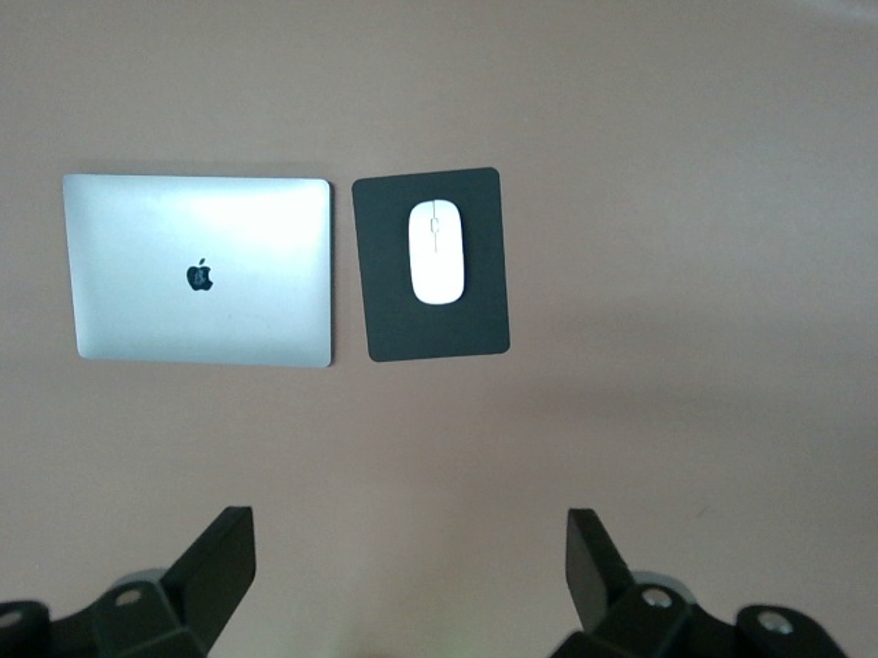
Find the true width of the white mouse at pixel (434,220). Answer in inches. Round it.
It's about 2 inches across.
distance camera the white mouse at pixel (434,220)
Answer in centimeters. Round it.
Looks like 58 centimeters.
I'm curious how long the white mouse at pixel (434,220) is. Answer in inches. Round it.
4 inches or so.
